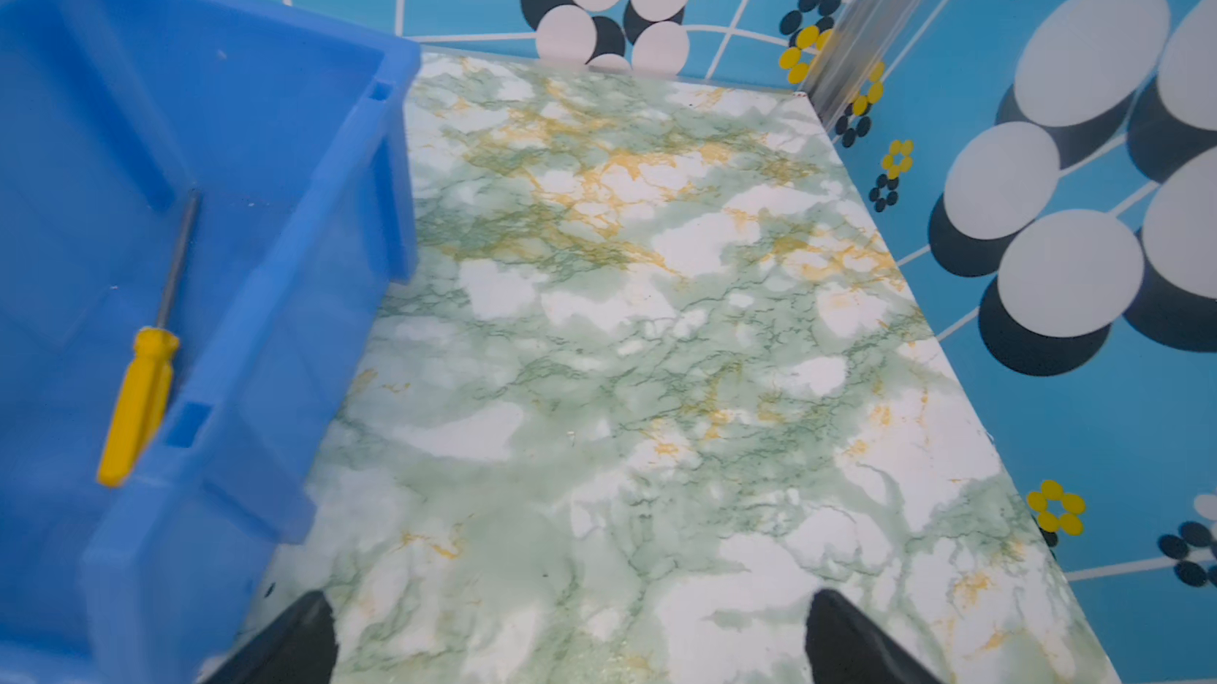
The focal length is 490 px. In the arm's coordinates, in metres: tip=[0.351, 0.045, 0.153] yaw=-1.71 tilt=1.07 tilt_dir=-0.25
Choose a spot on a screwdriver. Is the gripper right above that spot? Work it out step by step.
Screwdriver: pixel (143, 398)
Going straight down, the gripper lands at: (488, 667)
Gap right in the image ≈ -0.161 m
Gap up in the image ≈ 0.091 m
Image right, in the arm's axes = (cos(yaw), sin(yaw)) = (cos(-1.71), sin(-1.71)) = (-0.139, -0.990)
Image up, in the arm's axes = (-sin(yaw), cos(yaw)) = (0.990, -0.139)
Move = gap right × image right + gap up × image up = -0.161 × (-0.139, -0.990) + 0.091 × (0.990, -0.139) = (0.112, 0.147) m
Target = tip + move = (0.351, 0.045) + (0.112, 0.147) = (0.463, 0.192) m
Distance to move = √(0.112² + 0.147²) = 0.185 m
Lined up (within 0.02 m)? 0.185 ≥ 0.02, so no
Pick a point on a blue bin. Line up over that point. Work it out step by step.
Blue bin: pixel (109, 85)
Going straight down, the gripper lands at: (488, 667)
Gap right in the image ≈ -0.200 m
Gap up in the image ≈ 0.208 m
Image right, in the arm's axes = (cos(yaw), sin(yaw)) = (cos(-1.71), sin(-1.71)) = (-0.139, -0.990)
Image up, in the arm's axes = (-sin(yaw), cos(yaw)) = (0.990, -0.139)
Move = gap right × image right + gap up × image up = -0.200 × (-0.139, -0.990) + 0.208 × (0.990, -0.139) = (0.234, 0.169) m
Target = tip + move = (0.351, 0.045) + (0.234, 0.169) = (0.585, 0.214) m
Distance to move = √(0.234² + 0.169²) = 0.289 m
Lined up to begin with (within 0.02 m)? 0.289 ≥ 0.02, so no
